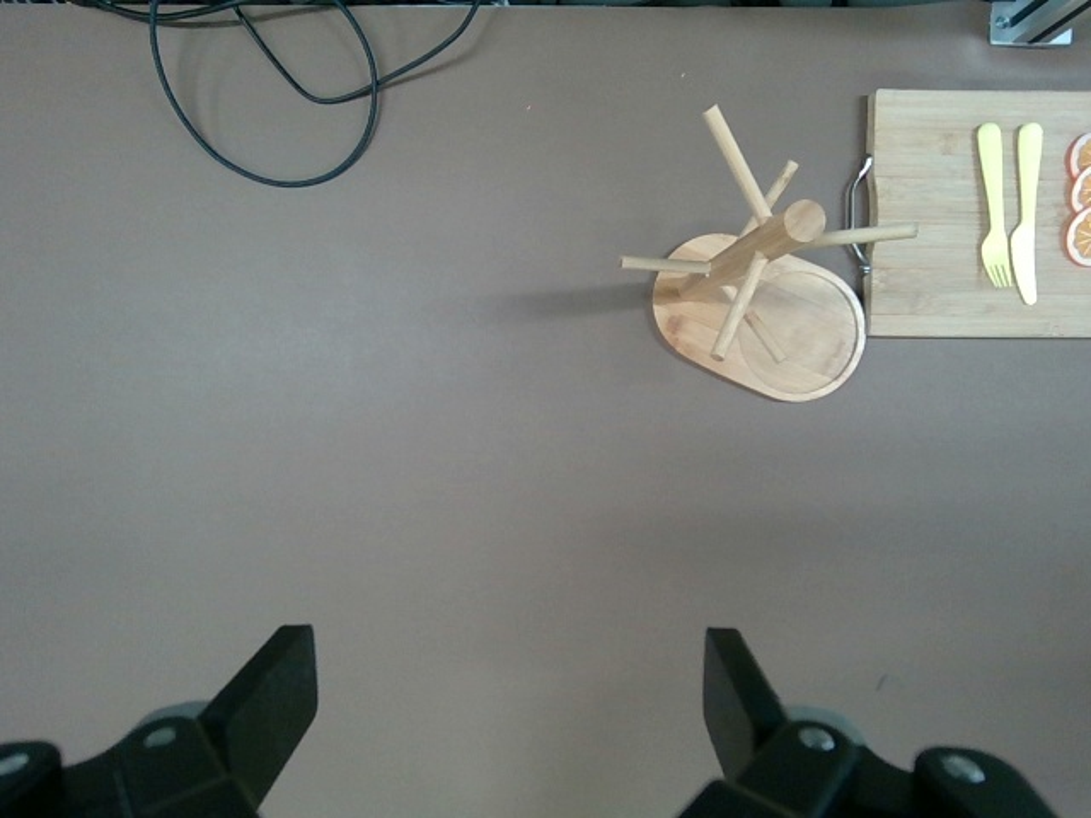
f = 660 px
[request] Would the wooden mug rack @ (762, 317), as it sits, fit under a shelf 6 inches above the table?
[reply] No
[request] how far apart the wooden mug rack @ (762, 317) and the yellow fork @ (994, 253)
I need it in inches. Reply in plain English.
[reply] I'd say 9.2 inches.
